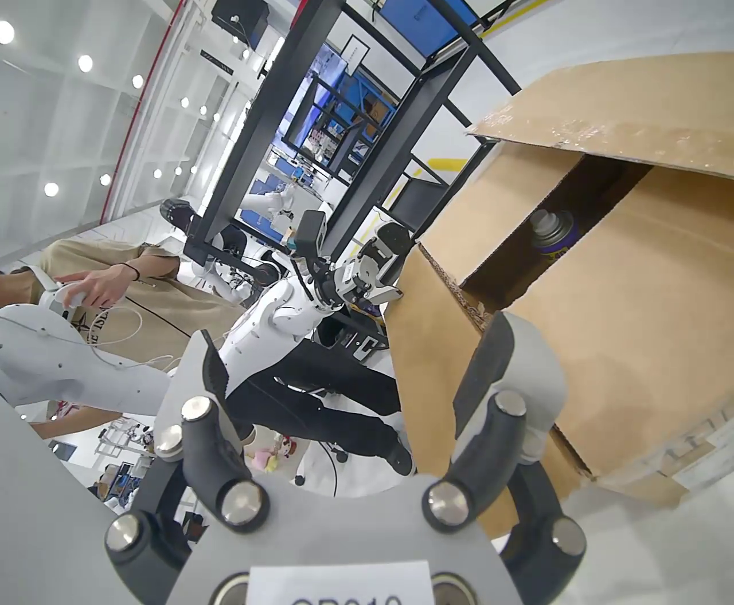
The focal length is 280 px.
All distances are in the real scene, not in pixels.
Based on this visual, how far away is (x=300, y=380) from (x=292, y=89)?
0.815 metres

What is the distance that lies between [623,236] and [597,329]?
0.195 ft

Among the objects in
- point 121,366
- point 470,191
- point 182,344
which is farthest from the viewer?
point 182,344

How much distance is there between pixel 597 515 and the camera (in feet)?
0.712

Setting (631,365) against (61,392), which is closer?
(631,365)

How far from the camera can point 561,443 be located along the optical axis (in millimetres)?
138

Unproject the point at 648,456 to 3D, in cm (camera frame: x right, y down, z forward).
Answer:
(12.5, 6.7, 11.0)

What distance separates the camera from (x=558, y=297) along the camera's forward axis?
0.175 m

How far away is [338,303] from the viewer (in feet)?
1.459

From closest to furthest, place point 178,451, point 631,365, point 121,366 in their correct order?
point 178,451 → point 631,365 → point 121,366

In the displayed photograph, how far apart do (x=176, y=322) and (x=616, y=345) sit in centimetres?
84.4

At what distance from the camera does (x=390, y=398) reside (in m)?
0.944

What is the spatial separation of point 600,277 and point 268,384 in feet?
2.420

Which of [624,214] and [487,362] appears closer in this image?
[487,362]

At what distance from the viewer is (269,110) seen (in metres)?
0.638

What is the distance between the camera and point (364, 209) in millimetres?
726

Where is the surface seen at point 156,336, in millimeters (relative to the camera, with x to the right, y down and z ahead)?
(-504, 88, 671)

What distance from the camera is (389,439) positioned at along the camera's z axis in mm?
948

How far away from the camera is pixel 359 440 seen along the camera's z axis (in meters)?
0.882

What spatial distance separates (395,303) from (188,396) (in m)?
0.298

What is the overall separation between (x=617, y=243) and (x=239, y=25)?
414.8 centimetres

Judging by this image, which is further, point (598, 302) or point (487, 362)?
point (598, 302)

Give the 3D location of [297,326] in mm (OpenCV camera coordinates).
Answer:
(-111, 46, 483)
